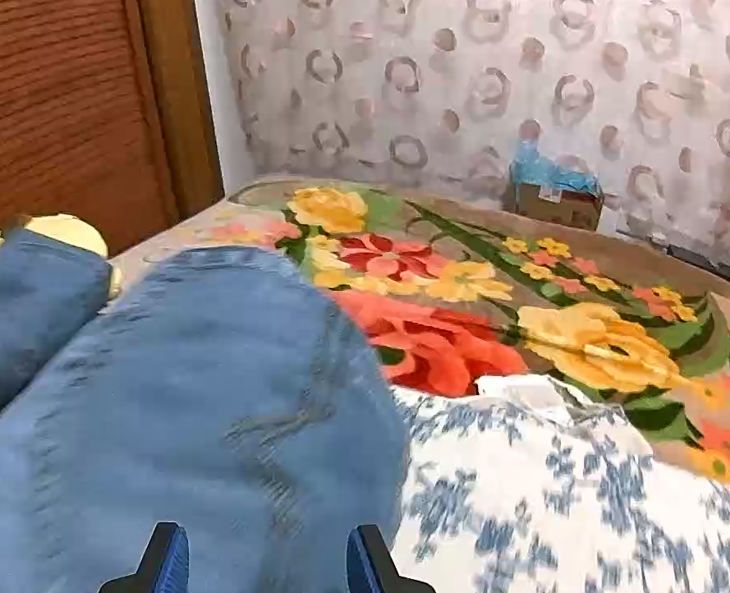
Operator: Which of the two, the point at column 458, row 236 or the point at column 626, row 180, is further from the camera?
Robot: The point at column 626, row 180.
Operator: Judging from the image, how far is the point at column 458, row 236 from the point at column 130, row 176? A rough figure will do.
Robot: 79 cm.
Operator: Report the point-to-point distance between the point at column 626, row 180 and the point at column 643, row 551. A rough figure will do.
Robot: 178 cm.
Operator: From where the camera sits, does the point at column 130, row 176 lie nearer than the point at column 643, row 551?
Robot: No.
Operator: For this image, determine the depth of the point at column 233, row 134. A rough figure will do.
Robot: 215 cm.
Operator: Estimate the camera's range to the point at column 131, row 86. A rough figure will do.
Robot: 105 cm.
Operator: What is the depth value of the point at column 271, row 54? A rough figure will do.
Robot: 190 cm.
